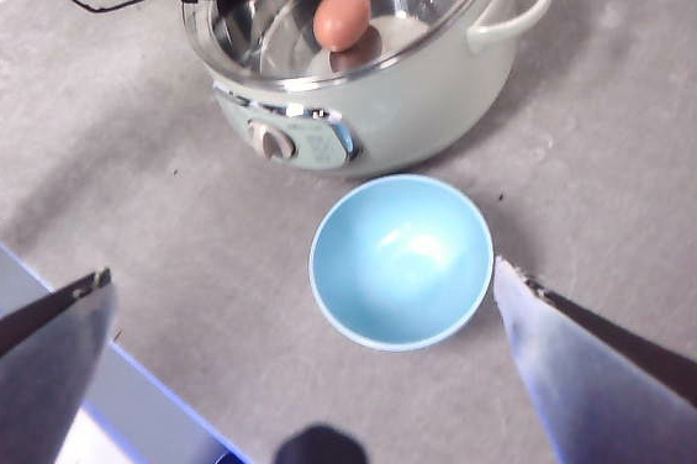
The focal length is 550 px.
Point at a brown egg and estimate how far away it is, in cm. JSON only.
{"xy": [342, 17], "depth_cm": 44.4}
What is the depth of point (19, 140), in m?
0.638
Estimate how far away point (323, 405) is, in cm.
38.3
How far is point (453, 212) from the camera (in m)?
0.379
